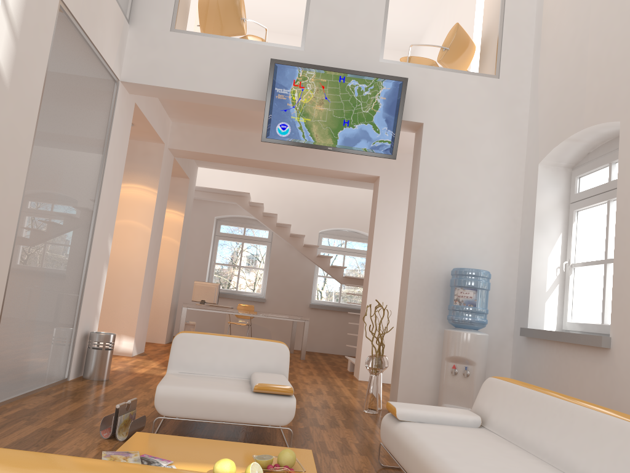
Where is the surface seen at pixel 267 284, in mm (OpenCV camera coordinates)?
(-1028, 1028, 11763)

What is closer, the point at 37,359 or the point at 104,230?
the point at 37,359

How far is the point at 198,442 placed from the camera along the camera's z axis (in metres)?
3.01

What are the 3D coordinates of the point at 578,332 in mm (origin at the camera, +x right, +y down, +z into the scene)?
(2402, 877, 4971)

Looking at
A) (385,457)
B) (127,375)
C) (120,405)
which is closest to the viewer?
(120,405)

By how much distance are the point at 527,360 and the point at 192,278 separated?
26.3ft

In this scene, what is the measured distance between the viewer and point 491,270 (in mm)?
5583

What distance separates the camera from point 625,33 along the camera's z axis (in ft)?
13.8

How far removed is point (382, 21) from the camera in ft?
19.1

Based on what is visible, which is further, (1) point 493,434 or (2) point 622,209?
(2) point 622,209

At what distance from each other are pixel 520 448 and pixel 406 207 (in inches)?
217

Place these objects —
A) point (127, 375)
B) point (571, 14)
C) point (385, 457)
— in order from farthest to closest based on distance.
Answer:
1. point (127, 375)
2. point (571, 14)
3. point (385, 457)

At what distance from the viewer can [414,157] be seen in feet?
19.5

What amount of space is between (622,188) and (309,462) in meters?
2.99

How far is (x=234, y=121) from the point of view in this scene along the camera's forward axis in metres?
7.65

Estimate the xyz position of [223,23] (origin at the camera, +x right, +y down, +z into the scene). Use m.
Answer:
(-0.96, -2.23, 5.72)

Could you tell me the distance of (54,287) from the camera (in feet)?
15.1

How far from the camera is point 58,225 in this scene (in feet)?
14.9

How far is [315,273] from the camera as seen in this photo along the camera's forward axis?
12.2m

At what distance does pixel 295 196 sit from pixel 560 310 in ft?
24.6

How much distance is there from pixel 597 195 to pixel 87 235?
4745 mm

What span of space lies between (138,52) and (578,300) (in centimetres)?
504

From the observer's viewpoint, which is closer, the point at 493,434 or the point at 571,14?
the point at 493,434
